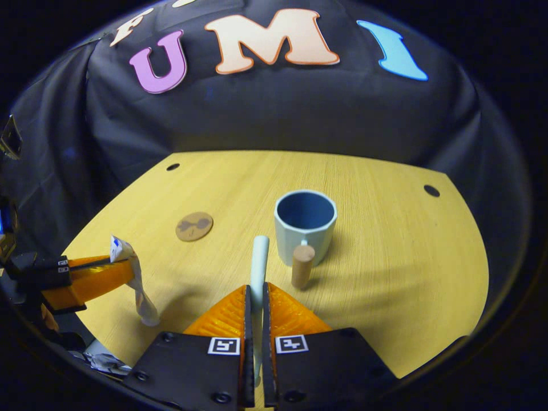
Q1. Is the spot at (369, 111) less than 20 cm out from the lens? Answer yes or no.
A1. No.

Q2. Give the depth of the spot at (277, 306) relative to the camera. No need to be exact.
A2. 10 cm.

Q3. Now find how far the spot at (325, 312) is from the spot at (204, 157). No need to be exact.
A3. 66 cm.

